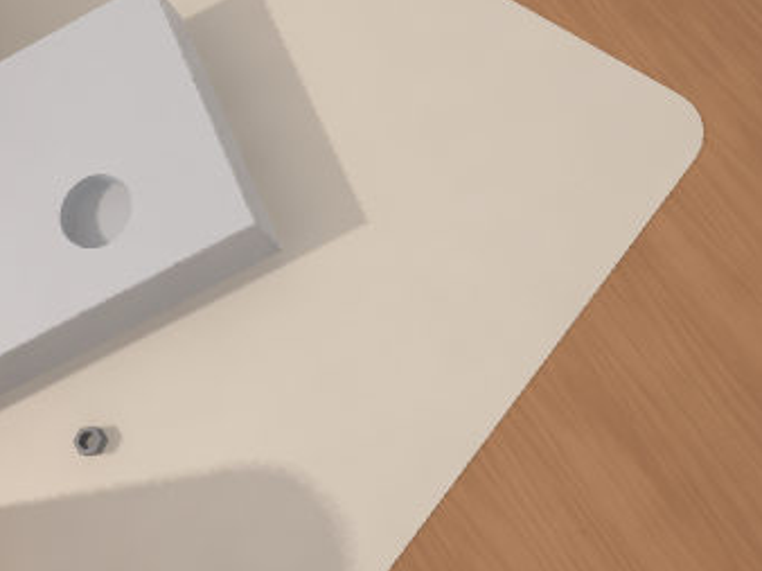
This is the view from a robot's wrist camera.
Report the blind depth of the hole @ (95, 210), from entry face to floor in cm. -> 0.8
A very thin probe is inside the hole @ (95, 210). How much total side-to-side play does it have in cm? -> 2.8
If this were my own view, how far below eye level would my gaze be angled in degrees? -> 67
